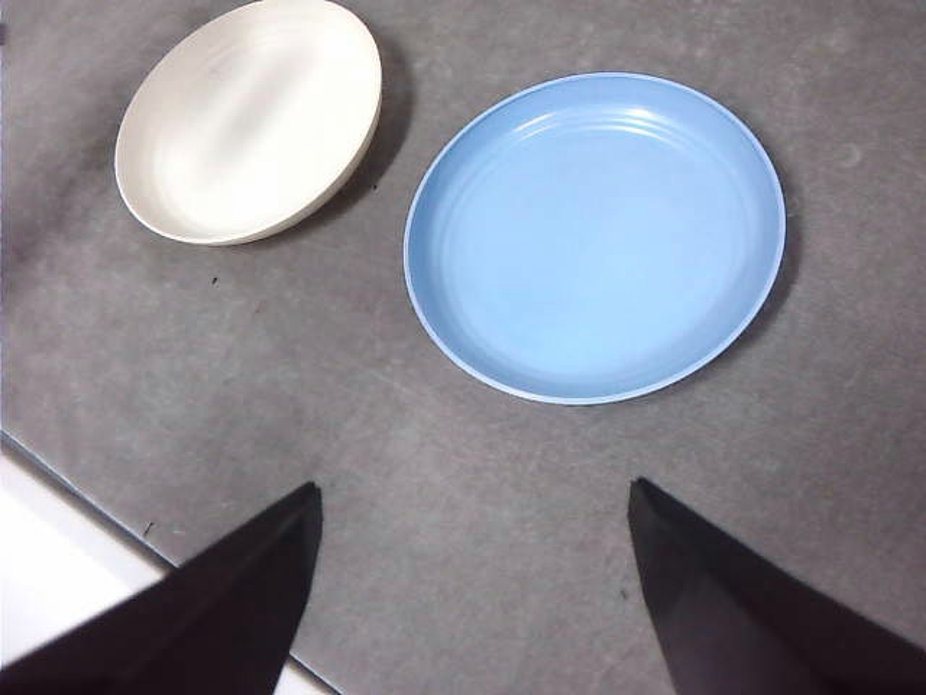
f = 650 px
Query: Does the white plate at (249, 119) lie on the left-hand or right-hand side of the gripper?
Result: The white plate at (249, 119)? left.
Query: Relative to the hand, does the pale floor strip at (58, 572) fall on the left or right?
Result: Easy: left.
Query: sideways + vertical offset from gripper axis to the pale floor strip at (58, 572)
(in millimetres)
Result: Move the gripper 244 mm to the left and 190 mm down.
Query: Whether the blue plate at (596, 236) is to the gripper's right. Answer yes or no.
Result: Yes
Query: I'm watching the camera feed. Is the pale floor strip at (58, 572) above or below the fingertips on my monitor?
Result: In the 2D image, the pale floor strip at (58, 572) is below the fingertips.
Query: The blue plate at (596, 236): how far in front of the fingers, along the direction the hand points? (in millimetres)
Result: 262 mm more.
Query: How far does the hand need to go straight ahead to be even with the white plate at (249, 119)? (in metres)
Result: 0.393 m.
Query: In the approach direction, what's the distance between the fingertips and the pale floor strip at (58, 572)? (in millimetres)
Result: About 205 mm.
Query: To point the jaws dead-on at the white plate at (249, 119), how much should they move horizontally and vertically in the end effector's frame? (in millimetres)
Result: The alignment correction needed for the white plate at (249, 119) in the gripper's own frame is 161 mm to the left and 53 mm up.
